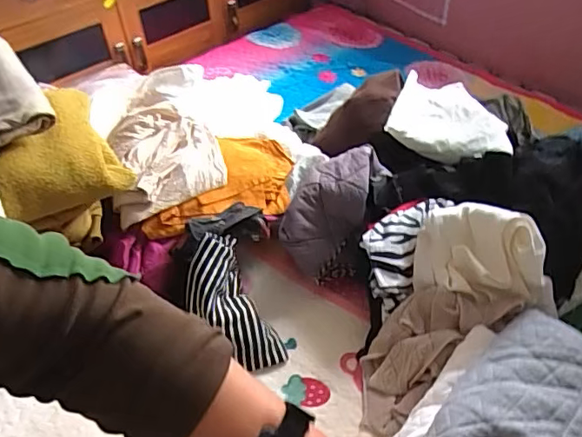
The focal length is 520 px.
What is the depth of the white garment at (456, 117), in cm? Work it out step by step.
Endpoints: (395, 101), (513, 149)
Real size ≈ 30.0 cm
Size in pixels = √((513 - 395)² + (149 - 101)²) = 127 px
Depth = focal length · real size / size in pixels = 520 · 30.0 / 127 = 122.8 cm
